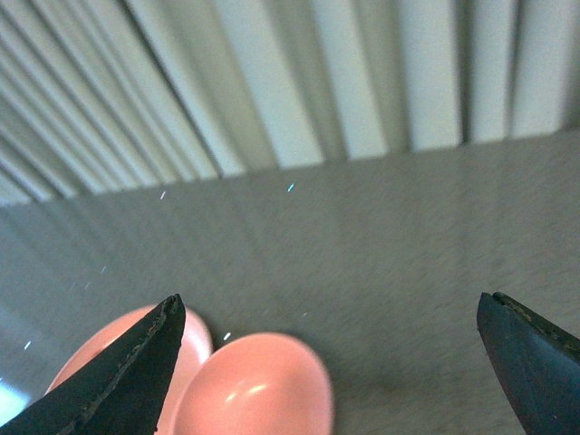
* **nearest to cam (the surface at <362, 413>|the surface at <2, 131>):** The surface at <362, 413>
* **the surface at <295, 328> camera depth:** 381 mm
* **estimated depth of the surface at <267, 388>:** 341 mm
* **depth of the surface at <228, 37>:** 505 mm
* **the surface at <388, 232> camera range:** 428 mm
